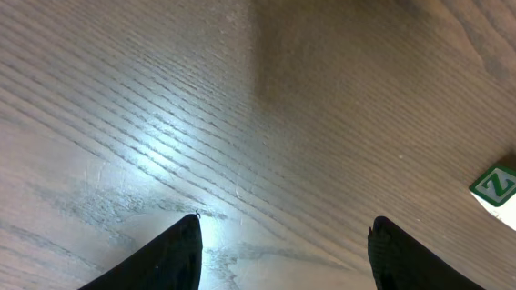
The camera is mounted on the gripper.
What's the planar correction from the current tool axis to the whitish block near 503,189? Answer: right: 16 centimetres and down: 6 centimetres
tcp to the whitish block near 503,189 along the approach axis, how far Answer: 10 centimetres
